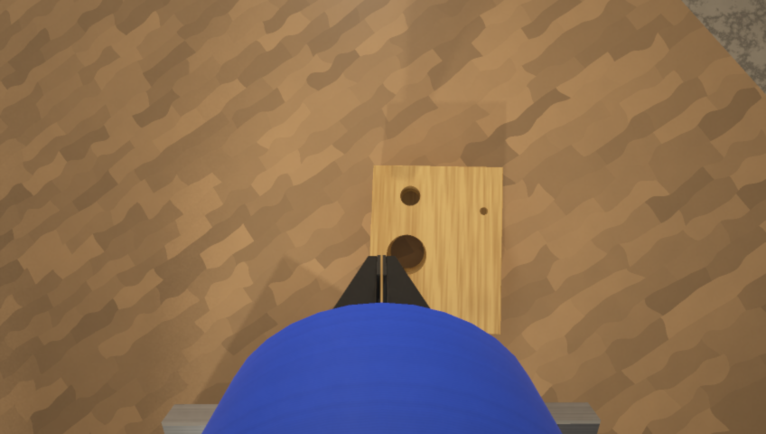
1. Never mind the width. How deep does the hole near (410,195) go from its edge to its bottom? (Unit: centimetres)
3 centimetres
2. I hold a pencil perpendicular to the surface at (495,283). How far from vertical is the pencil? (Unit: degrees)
1°
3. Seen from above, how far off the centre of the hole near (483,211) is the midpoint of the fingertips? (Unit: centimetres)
7 centimetres
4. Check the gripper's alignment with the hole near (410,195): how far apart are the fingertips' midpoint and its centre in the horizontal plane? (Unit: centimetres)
5 centimetres
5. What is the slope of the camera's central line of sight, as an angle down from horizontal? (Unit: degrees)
84°
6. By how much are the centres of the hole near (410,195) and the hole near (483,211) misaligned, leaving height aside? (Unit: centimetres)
5 centimetres
